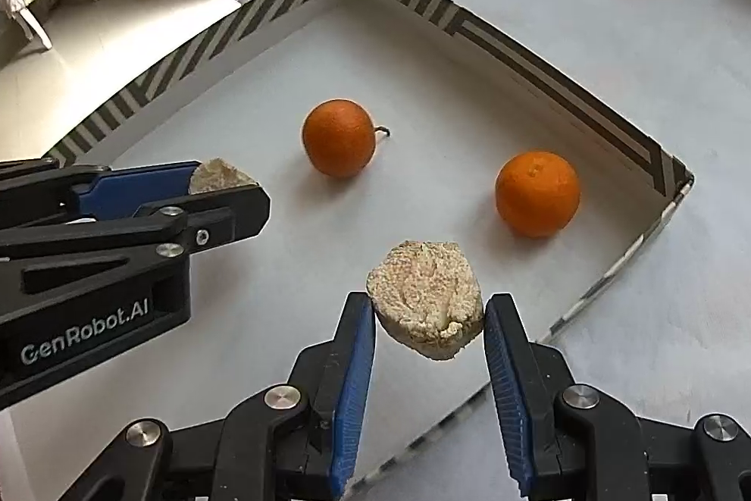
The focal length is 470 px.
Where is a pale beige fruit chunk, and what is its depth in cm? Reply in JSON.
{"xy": [423, 289], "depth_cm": 11.6}
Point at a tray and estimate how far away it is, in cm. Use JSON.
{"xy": [461, 95], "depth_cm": 21.7}
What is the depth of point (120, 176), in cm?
14.3
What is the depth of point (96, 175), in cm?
14.0
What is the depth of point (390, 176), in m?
0.20
